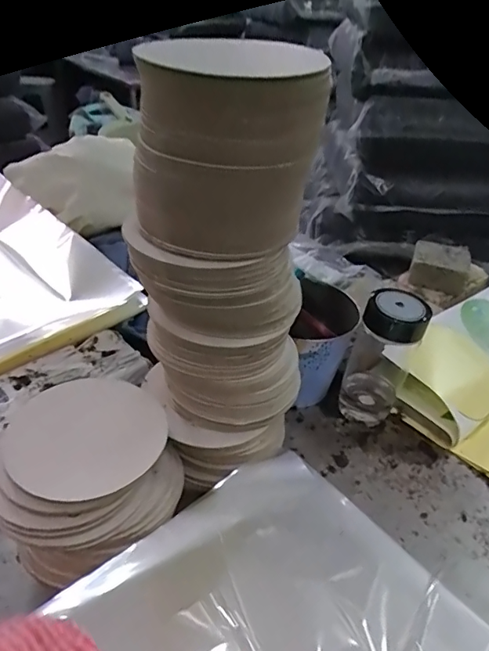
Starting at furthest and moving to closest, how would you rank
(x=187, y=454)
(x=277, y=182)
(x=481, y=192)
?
(x=481, y=192), (x=187, y=454), (x=277, y=182)

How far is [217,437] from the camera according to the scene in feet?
1.652

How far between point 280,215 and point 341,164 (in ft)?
5.656

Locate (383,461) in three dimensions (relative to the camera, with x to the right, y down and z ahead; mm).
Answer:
(180, 176, 629)

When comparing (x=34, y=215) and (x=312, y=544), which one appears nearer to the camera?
(x=312, y=544)

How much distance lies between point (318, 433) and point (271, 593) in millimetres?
255

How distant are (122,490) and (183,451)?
0.094m

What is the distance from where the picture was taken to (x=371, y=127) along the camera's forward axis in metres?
1.561

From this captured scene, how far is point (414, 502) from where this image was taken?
58.2 centimetres

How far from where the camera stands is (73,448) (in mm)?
451

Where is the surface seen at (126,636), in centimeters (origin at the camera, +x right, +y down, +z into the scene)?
(-9.9, 26.1, 40.6)

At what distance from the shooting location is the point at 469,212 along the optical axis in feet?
5.478

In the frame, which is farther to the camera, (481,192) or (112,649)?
(481,192)

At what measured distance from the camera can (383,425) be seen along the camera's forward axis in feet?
2.233

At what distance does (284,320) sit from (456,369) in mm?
373

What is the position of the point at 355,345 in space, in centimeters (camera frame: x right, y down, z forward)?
(15.1, 2.7, 66.0)

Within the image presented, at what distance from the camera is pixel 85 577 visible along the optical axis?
440 millimetres

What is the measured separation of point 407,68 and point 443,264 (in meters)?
0.929

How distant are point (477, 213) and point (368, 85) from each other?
0.568 metres

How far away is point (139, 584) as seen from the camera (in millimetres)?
428

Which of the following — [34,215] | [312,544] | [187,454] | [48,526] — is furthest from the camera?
[34,215]

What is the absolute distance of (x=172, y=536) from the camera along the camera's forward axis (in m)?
0.470

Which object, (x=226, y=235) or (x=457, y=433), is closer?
(x=226, y=235)
